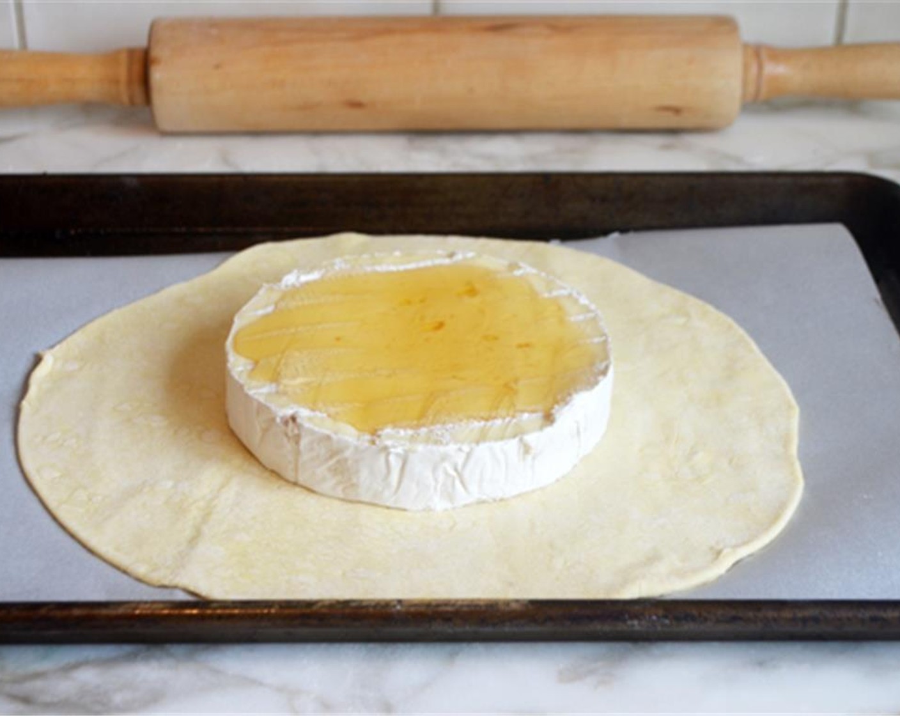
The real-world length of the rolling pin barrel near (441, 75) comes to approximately 25.9 cm.
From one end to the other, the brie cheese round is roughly 13.0 cm.
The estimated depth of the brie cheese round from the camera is 69.3 cm.
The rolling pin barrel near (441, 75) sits 89.3 cm from the camera.
